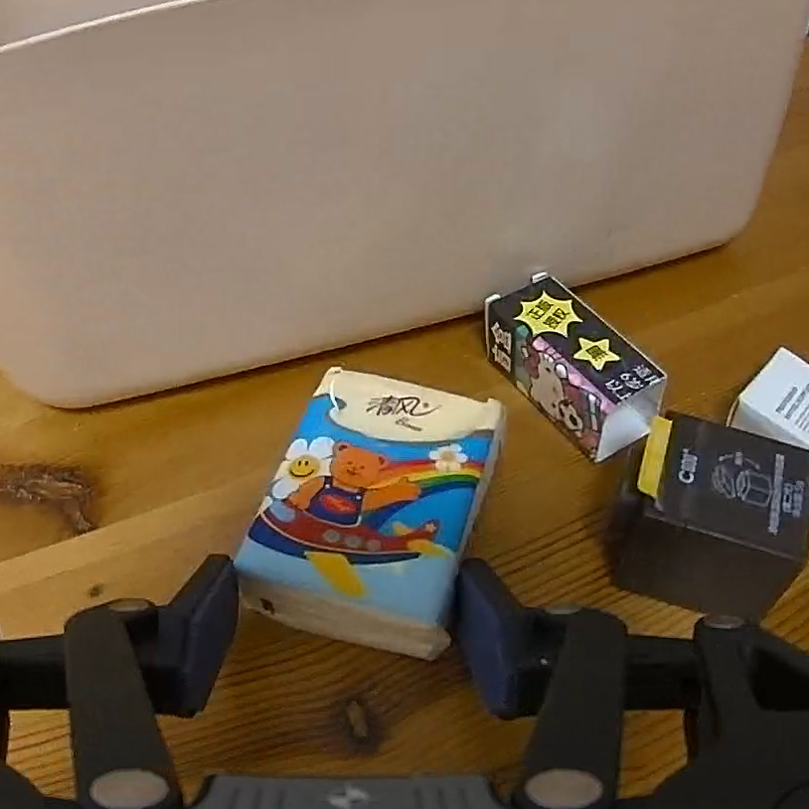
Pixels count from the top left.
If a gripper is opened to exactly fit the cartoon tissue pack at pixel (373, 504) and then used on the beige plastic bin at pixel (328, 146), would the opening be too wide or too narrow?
too narrow
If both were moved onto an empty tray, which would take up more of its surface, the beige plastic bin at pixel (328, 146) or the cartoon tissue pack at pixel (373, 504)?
the beige plastic bin
